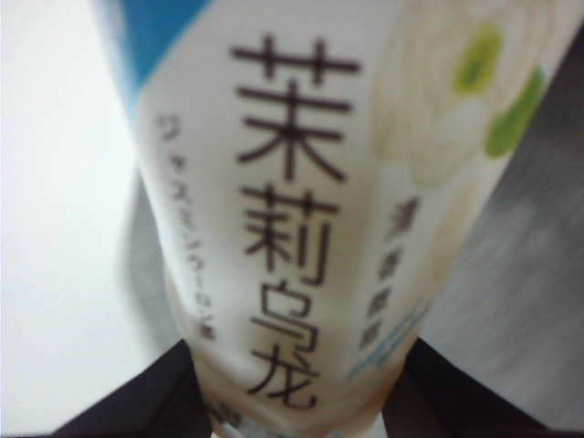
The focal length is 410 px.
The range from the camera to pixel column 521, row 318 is 228 mm.
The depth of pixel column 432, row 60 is 42 mm.
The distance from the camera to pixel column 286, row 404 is 77 mm.
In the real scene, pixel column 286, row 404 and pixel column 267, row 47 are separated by 62 mm, point to point.
